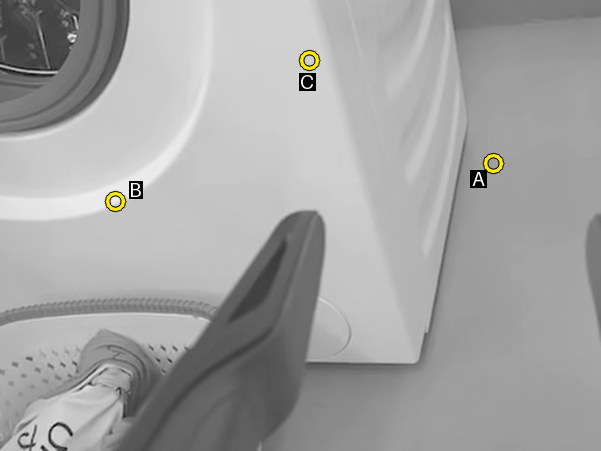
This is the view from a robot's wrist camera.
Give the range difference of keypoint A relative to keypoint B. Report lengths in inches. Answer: about 11.2 inches
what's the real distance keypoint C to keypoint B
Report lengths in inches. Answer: about 9.1 inches
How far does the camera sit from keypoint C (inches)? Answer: about 17.4 inches
